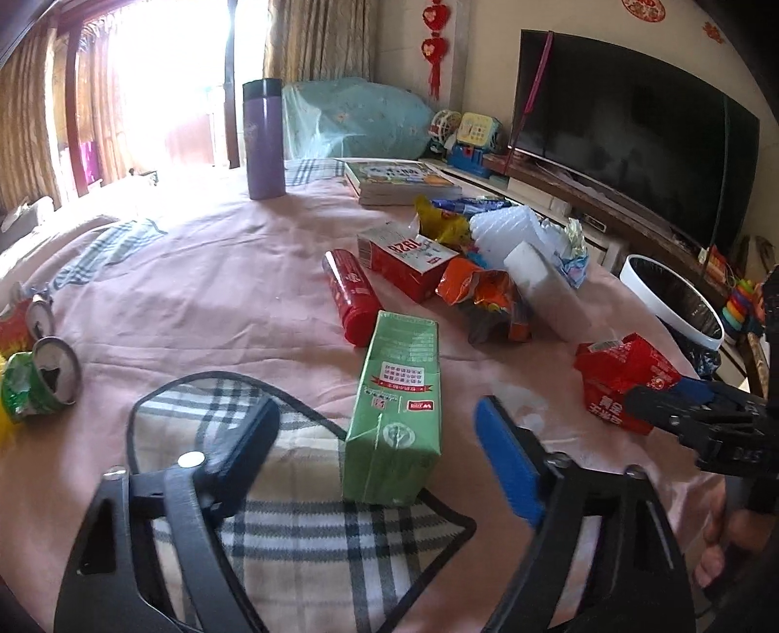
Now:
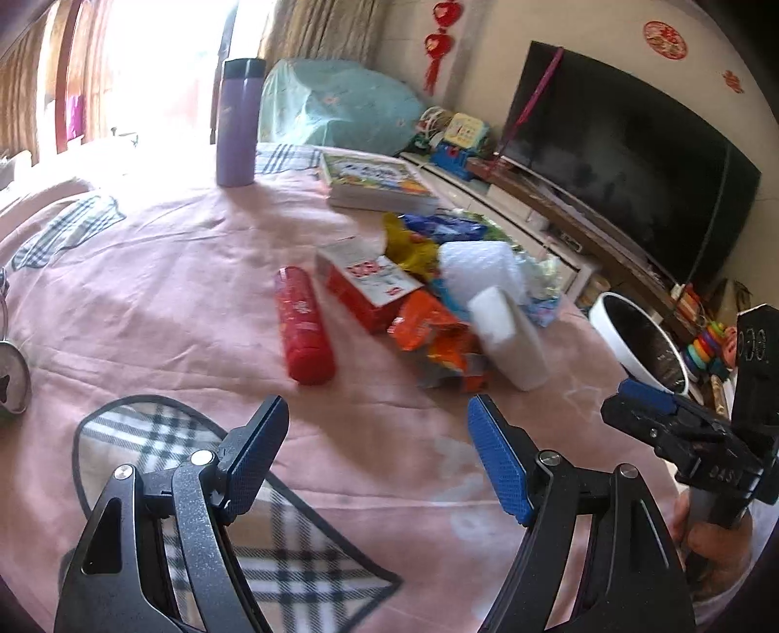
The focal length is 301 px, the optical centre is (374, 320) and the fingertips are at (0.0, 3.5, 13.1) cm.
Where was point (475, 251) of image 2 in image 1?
[502, 216]
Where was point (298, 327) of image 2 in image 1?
[352, 292]
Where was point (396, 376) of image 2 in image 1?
[446, 334]
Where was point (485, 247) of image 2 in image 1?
[510, 211]
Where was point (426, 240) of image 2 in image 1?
[456, 215]
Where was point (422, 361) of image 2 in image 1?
[469, 313]
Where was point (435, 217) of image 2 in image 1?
[462, 200]
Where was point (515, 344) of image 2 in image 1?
[552, 289]
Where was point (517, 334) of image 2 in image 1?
[553, 281]
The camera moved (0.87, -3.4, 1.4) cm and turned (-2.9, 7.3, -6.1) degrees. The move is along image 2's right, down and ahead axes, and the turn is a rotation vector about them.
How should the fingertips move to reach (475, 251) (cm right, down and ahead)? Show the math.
Same point in image 1: (502, 216)
Lens distortion: too large to triangulate
Depth: about 21.7 cm
Right of the camera: about 7.7 cm
Down from the camera: about -5.2 cm
From the fingertips = (right, down, depth) - fingertips = (7.7, -5.2, 21.7) - (0.0, 3.5, 13.1) = (7.7, -8.7, 8.6) cm
Between the fingers? no
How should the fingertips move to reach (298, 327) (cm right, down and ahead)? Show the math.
Same point in image 1: (352, 292)
Lens distortion: small
With the camera's turn undone = (352, 292) rotated by (2.9, -7.3, 6.1) degrees = (317, 272)
Disparity in y = 272 - 327 = -55 px
Pixels from centre = 272 - 320 = -48 px
Depth = (focal length * move down - pixels from centre * move ahead) / disparity = (301 * (-3.4) - (-48) * 1.4) / (-55) = (-1023.4 - (-67.2)) / (-55) = -956.2 / (-55) = 17.4 cm
Right of the camera = (x - centre x) * depth / focal length = (298 - 374) * 17.4 / 301 = -4.4 cm
Down from the camera = (y - centre y) * depth / focal length = (327 - 320) * 17.4 / 301 = 0.4 cm
From the fingertips = (right, down, depth) - fingertips = (-4.4, 0.4, 17.4) - (0.0, 3.5, 13.1) = (-4.4, -3.1, 4.3) cm
Between the fingers? no
